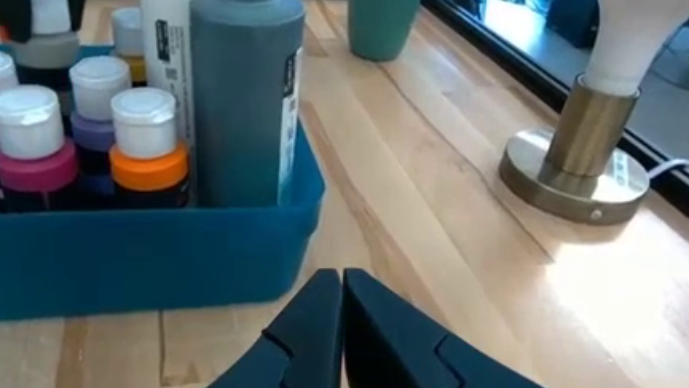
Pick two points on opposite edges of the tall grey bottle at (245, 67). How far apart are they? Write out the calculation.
Actual span ~ 4.5 cm
Endpoints: (193, 67), (299, 67)
Span in pixels = 299 - 193 = 106 px
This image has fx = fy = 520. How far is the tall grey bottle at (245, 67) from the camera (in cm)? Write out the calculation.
Depth = focal length * actual span / span in pixels = 520 * 4.5 / 106 = 22.1 cm
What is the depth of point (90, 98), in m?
0.237
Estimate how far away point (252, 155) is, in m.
0.239
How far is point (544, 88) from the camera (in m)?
0.506
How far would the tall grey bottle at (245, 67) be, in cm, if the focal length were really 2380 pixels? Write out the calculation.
Depth = focal length * actual span / span in pixels = 2380 * 4.5 / 106 = 101.0 cm
